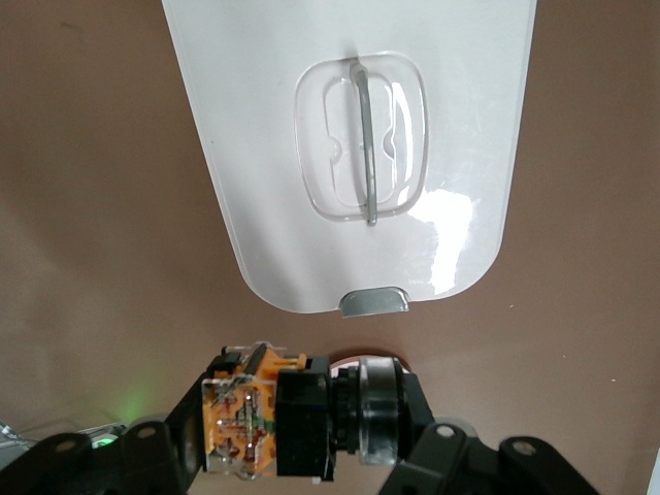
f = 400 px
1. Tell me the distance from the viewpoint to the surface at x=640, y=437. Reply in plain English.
Looking through the camera, the surface at x=640, y=437 is about 80.2 centimetres away.
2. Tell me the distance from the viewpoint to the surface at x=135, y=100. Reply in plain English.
Looking through the camera, the surface at x=135, y=100 is about 41.8 centimetres away.
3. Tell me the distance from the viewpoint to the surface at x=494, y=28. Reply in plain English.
Looking through the camera, the surface at x=494, y=28 is about 25.8 centimetres away.
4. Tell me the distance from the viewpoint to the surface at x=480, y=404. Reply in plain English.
Looking through the camera, the surface at x=480, y=404 is about 72.4 centimetres away.
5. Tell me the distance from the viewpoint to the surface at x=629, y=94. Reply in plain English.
Looking through the camera, the surface at x=629, y=94 is about 43.3 centimetres away.
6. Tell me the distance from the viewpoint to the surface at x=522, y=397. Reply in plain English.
Looking through the camera, the surface at x=522, y=397 is about 71.7 centimetres away.
